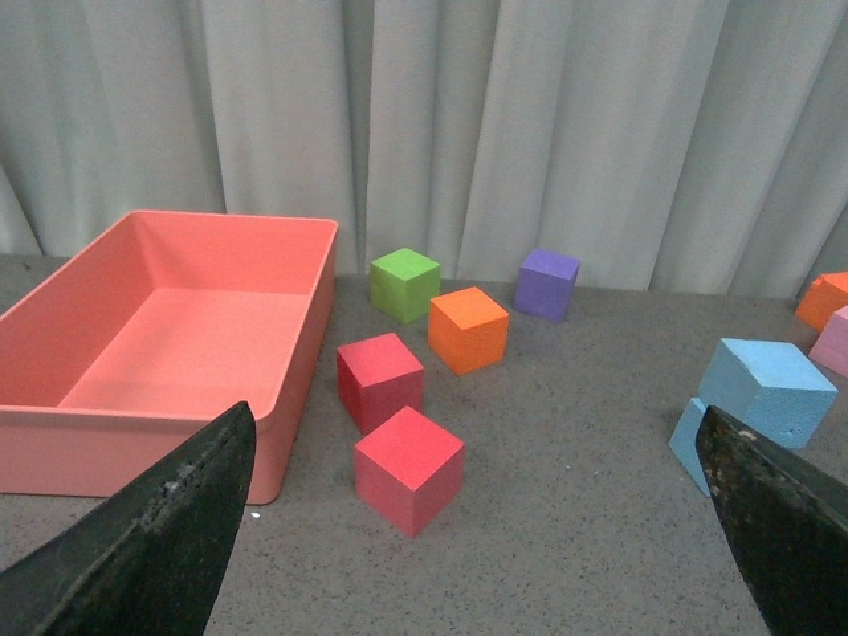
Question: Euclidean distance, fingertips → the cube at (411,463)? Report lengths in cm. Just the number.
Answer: 28.8

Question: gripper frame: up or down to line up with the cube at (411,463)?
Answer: down

